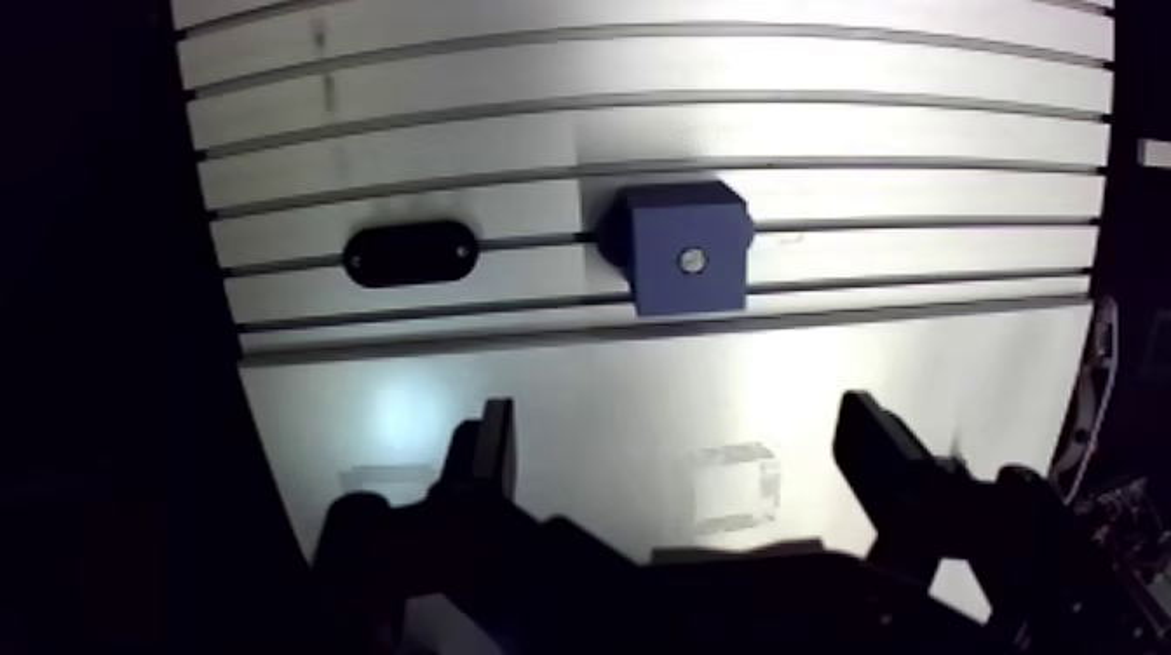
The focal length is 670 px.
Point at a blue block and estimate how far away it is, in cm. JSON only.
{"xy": [676, 225], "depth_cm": 41.7}
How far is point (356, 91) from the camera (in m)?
0.445
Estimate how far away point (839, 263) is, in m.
0.498
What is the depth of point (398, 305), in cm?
51.4
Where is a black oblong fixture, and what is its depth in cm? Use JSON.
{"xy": [417, 253], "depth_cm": 48.2}
